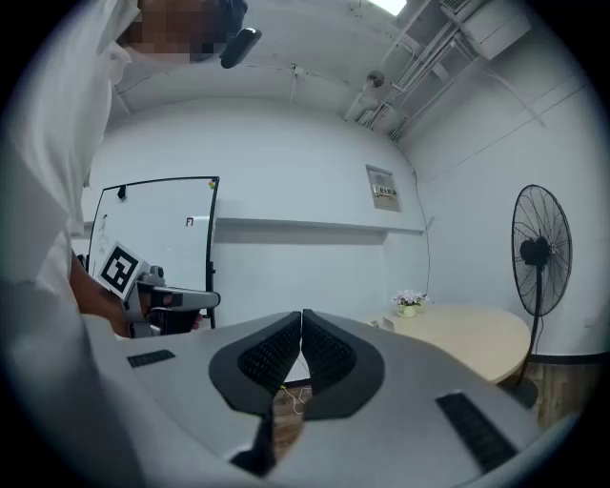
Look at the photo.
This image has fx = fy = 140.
> How much further away from here is the point at column 393, row 238 than the point at column 291, row 195 (cm)? Just the number.
28
> Figure out whether the point at column 319, row 193 or the point at column 372, row 239 is nearer the camera.
point at column 319, row 193
> How far is the point at column 386, row 170 from me, looking through this camera (cm)? Just the number.
160
> If I'm looking through this camera, how far away is the point at column 330, row 114 (cm)? Just the number.
159
